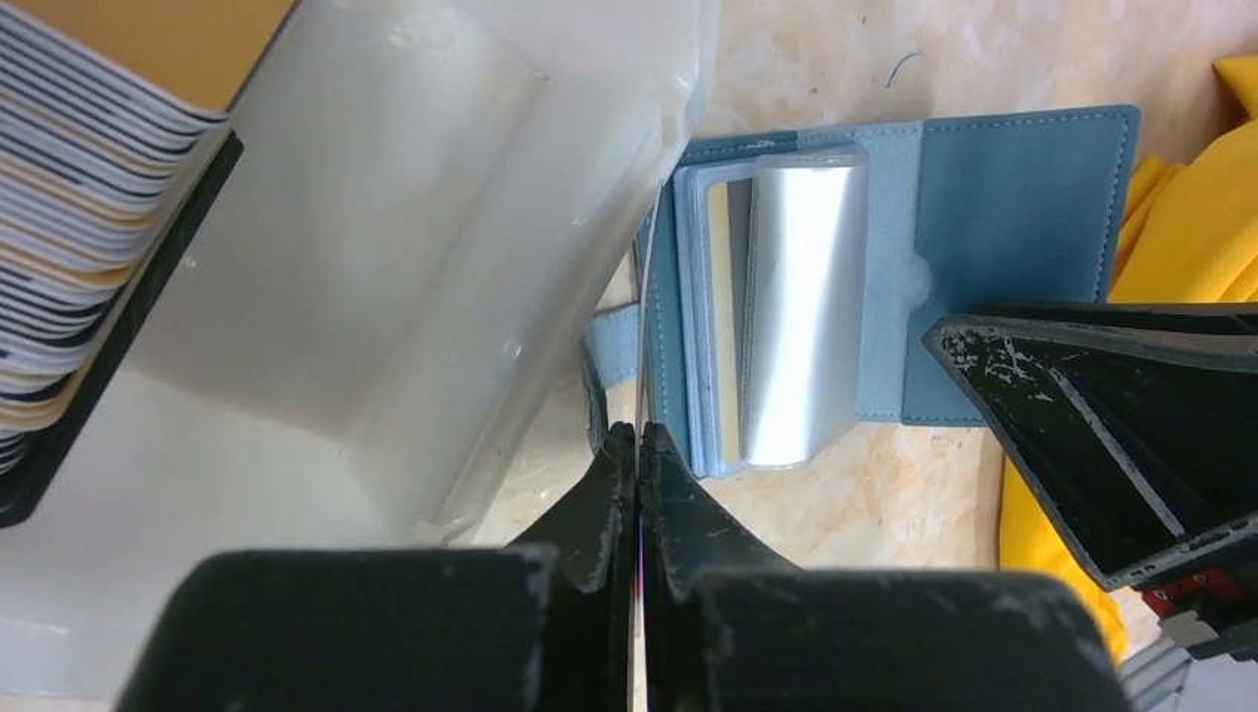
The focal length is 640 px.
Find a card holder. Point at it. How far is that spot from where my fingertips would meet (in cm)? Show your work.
Where the fingertips would meet: pixel (639, 439), depth ≈ 14.9 cm
Card holder: pixel (997, 189), depth ≈ 19.3 cm
Ahead = object depth - fingertip depth = 19.3 - 14.9 = 4.4 cm
Right of the fingertips ≈ 10.9 cm
Down from the fingertips ≈ -7.0 cm
Total distance = √(ahead² + right² + down²) = √(4.4² + 10.9² + (-7.0)²) = 13.7 cm
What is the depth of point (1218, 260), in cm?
24.3
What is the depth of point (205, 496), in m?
0.14
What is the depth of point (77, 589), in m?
0.13
